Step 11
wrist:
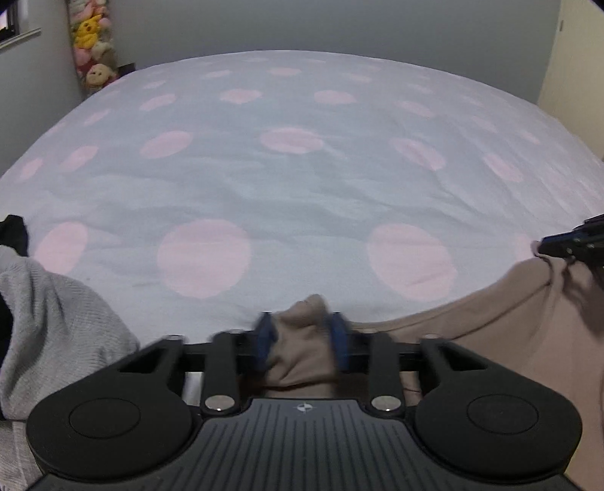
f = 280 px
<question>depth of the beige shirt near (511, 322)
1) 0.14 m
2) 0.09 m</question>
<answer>1) 0.14 m</answer>
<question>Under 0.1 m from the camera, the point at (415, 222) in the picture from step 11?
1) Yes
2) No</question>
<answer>2) No</answer>
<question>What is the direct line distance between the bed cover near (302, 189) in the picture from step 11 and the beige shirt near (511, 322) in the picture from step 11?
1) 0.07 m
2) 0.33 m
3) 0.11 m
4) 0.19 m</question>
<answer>4) 0.19 m</answer>
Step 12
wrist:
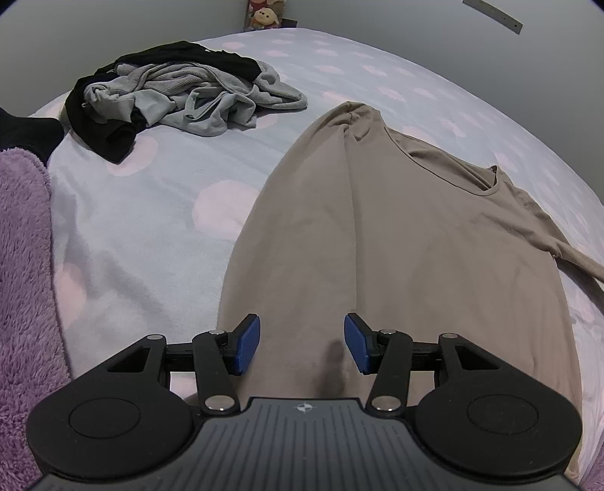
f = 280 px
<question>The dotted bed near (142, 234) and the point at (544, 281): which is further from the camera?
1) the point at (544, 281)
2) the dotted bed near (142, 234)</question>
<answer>1) the point at (544, 281)</answer>
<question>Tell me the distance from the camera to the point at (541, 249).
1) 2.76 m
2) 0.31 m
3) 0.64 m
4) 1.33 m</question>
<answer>2) 0.31 m</answer>
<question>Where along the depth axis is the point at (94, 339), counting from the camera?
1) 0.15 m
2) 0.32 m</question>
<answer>1) 0.15 m</answer>
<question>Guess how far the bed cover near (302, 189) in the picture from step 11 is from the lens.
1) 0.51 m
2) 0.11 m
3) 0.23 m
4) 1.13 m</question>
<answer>3) 0.23 m</answer>
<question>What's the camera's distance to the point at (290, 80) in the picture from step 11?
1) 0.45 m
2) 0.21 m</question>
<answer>1) 0.45 m</answer>
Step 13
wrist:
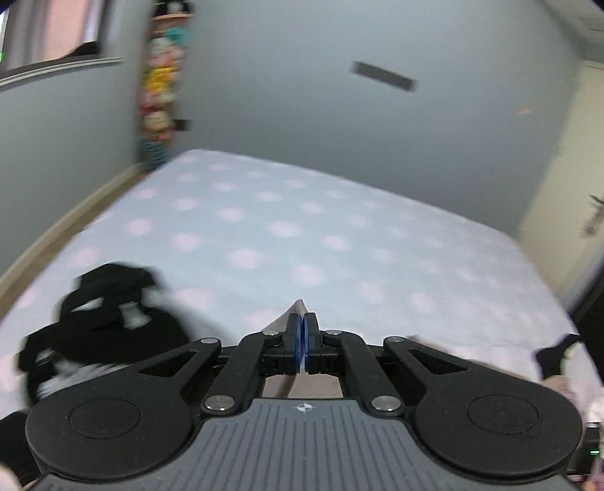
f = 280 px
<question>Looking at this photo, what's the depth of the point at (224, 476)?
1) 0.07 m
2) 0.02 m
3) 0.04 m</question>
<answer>3) 0.04 m</answer>
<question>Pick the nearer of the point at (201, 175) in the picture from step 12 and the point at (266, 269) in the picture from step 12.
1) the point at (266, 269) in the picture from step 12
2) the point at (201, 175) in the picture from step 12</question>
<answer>1) the point at (266, 269) in the picture from step 12</answer>
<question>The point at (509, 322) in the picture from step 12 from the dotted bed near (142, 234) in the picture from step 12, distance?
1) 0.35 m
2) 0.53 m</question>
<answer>1) 0.35 m</answer>
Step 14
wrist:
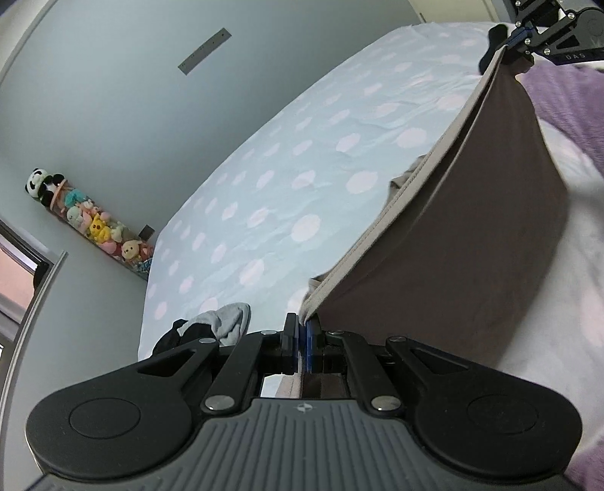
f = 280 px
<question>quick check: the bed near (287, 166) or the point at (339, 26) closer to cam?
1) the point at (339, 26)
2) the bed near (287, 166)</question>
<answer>2) the bed near (287, 166)</answer>
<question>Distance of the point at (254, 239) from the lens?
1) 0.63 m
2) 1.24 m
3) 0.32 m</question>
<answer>1) 0.63 m</answer>
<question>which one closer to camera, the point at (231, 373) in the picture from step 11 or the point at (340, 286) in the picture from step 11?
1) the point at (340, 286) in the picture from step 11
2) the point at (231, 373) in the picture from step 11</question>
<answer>2) the point at (231, 373) in the picture from step 11</answer>
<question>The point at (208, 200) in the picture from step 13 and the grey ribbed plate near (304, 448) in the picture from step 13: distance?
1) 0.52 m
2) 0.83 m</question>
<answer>2) 0.83 m</answer>
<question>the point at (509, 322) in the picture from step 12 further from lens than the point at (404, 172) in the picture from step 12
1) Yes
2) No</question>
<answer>2) No</answer>
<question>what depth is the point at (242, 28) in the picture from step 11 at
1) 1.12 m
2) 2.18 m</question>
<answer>1) 1.12 m</answer>
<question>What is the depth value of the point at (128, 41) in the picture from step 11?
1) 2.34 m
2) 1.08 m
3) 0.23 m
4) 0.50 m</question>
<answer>2) 1.08 m</answer>
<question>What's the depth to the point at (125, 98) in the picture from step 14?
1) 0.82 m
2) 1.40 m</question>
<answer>2) 1.40 m</answer>
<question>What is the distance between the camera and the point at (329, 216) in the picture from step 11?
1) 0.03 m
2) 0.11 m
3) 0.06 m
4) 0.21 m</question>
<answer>4) 0.21 m</answer>
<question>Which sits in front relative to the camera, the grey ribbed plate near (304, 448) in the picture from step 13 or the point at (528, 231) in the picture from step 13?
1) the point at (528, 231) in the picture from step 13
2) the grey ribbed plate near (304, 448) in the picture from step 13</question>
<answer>2) the grey ribbed plate near (304, 448) in the picture from step 13</answer>
